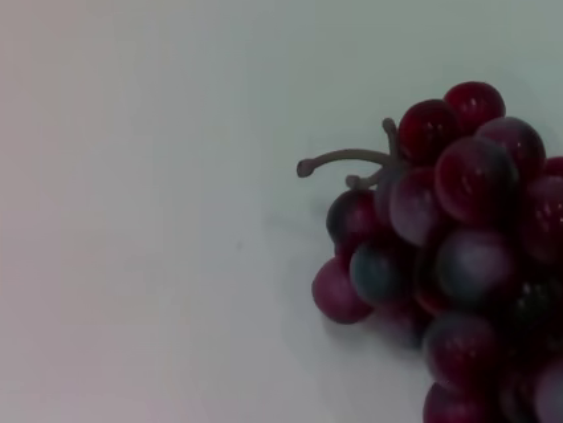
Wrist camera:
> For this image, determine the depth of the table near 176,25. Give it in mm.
300 mm.
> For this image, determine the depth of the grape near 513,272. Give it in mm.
189 mm.
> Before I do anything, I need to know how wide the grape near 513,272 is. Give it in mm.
19 mm.
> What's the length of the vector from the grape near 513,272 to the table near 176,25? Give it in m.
0.169 m.
